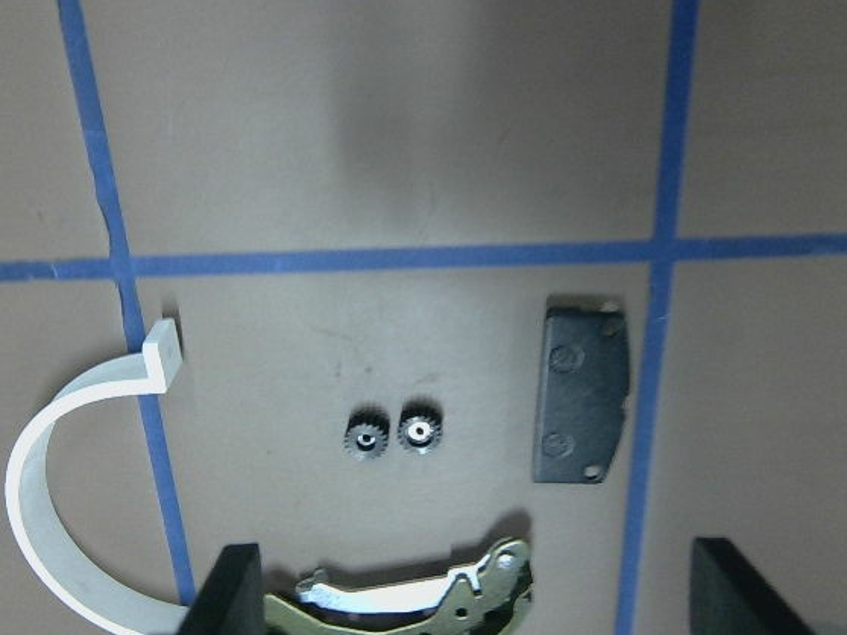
**What's the left-right separation from the fingertips to the gear at pixel x=368, y=433?
1: right 3.7 centimetres
2: left 3.7 centimetres**
2

**What is the projected distance from the fingertips to the gear at pixel x=368, y=433 along the approach direction?
1: 17.3 centimetres
2: 54.4 centimetres
3: 30.7 centimetres**
1

